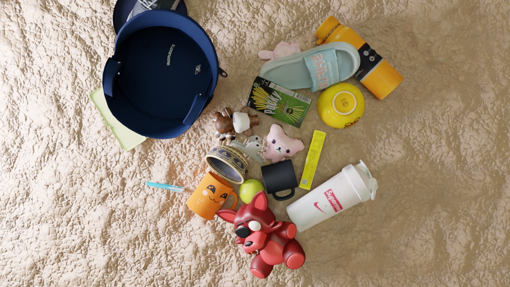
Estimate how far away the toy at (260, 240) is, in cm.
87.1
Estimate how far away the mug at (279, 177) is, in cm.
91.4
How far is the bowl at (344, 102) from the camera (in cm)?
89.9
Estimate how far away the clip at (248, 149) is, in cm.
92.0
